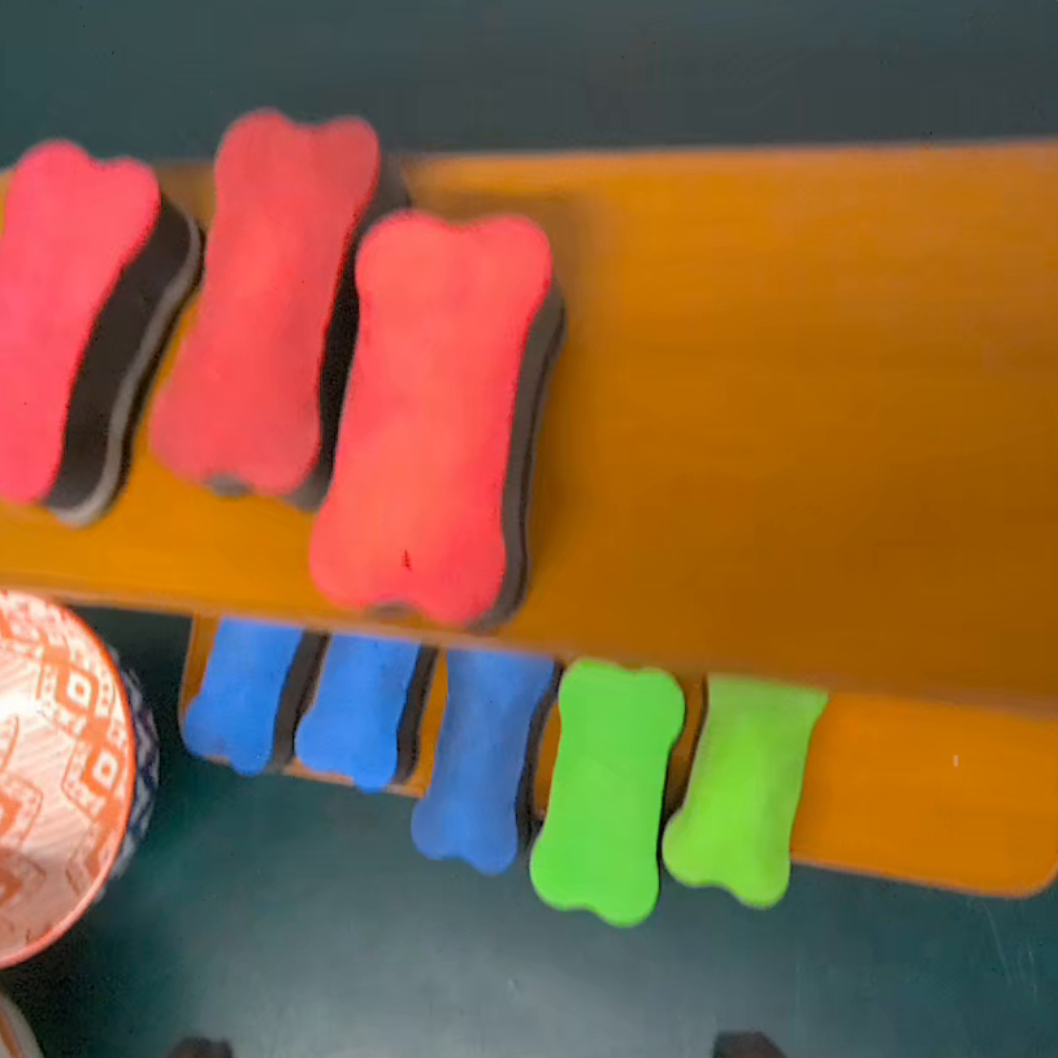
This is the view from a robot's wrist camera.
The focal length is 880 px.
Q: how long is the red eraser near <416, 541>
A: 6.7cm.
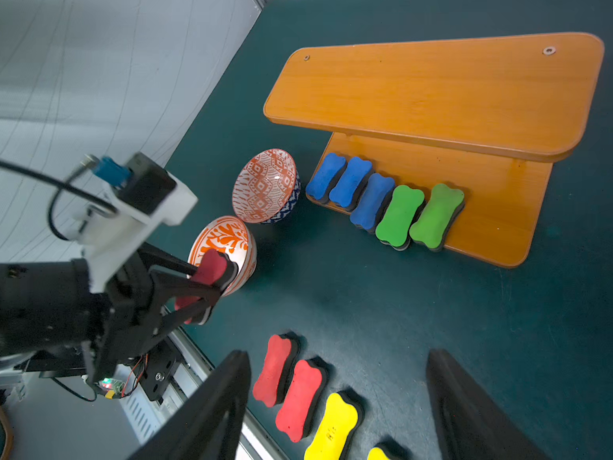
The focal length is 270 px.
Q: how long is the green eraser near <429, 230>
A: 7.1cm.
